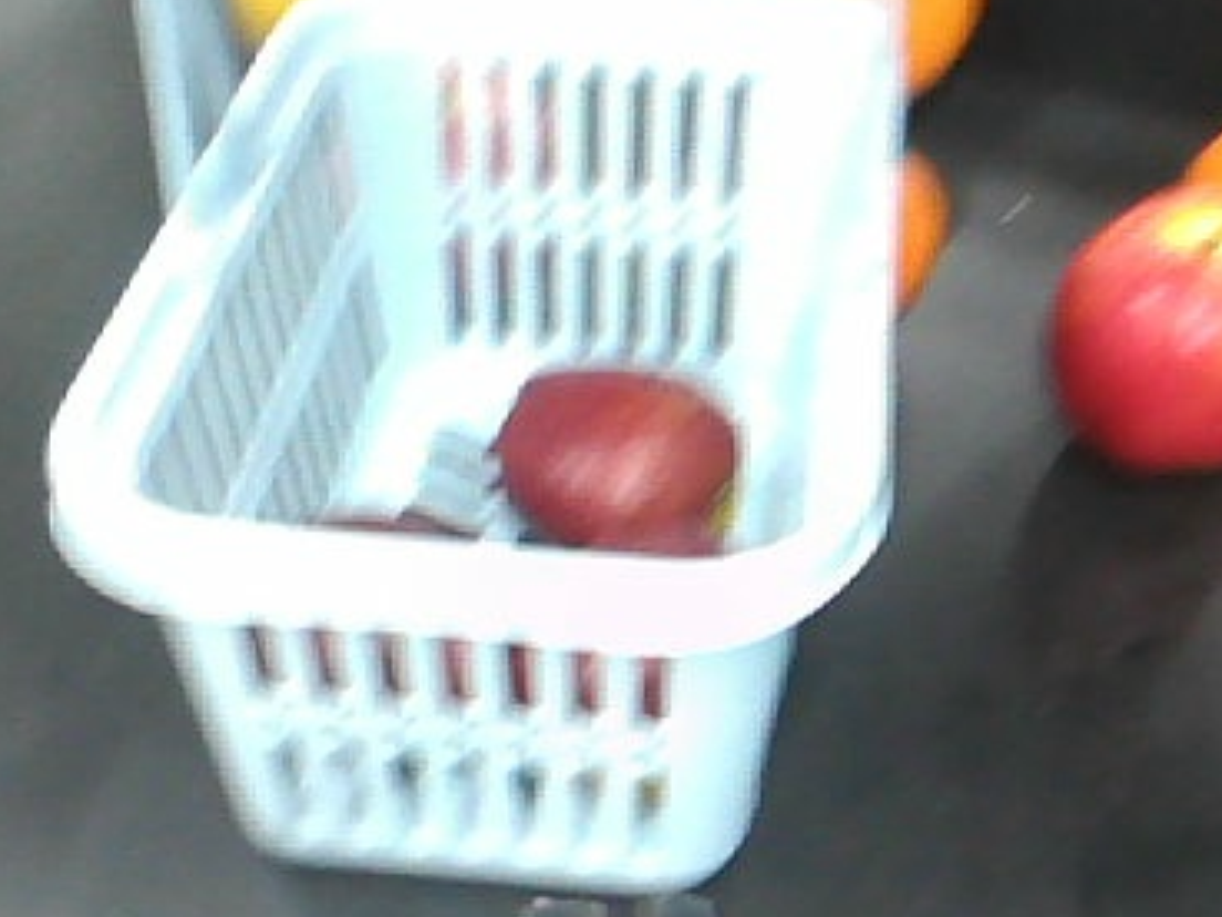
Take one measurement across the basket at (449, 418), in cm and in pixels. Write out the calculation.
Actual size ≈ 19.7 cm
Edge pixels: (68, 393), (887, 447)
Size in the image = √((887 − 68)² + (447 − 393)²) = 821 px
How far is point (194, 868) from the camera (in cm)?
49.1
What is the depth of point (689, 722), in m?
0.417
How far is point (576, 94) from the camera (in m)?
0.560
